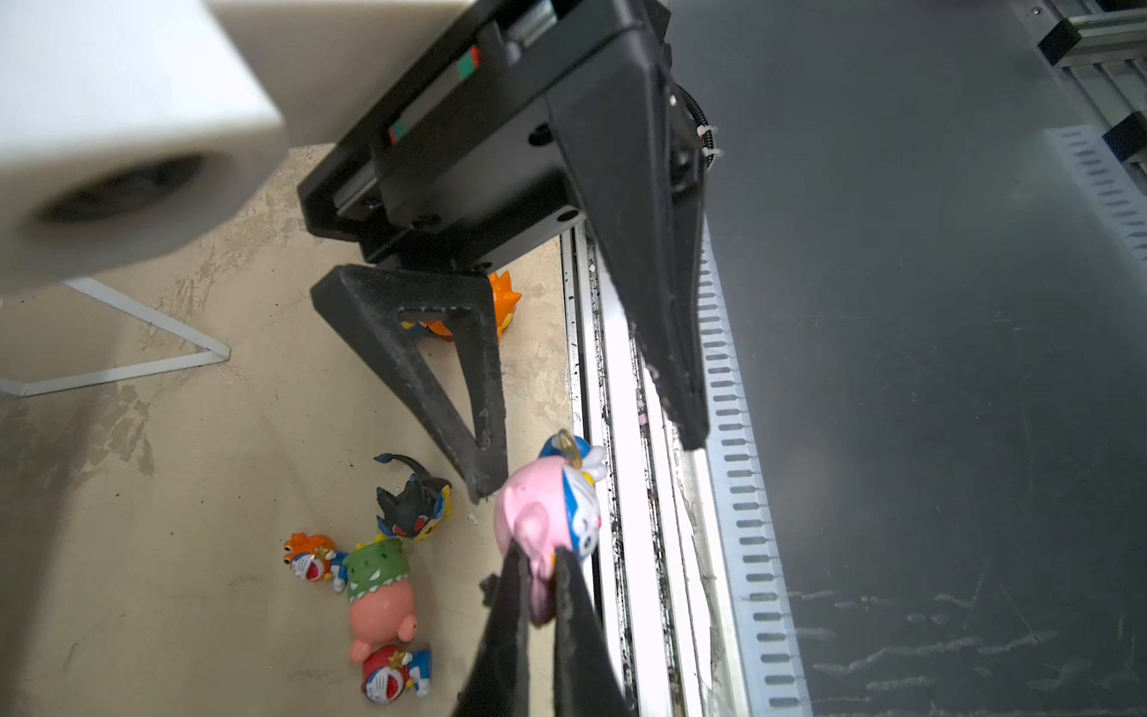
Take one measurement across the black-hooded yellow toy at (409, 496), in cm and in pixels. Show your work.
Real span ≈ 4.6 cm
Edge pixels: (377, 497), (450, 496)
Span in pixels = sqrt((450 - 377)^2 + (497 - 496)^2) = 73 px
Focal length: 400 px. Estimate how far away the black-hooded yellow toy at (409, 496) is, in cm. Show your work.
Depth = focal length * real span / span in pixels = 400 * 4.6 / 73 = 25.2 cm
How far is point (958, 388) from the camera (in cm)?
31.3
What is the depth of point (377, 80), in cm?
8.7
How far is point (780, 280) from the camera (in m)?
0.36
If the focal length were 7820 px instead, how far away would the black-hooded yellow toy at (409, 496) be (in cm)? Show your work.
Depth = focal length * real span / span in pixels = 7820 * 4.6 / 73 = 492.8 cm
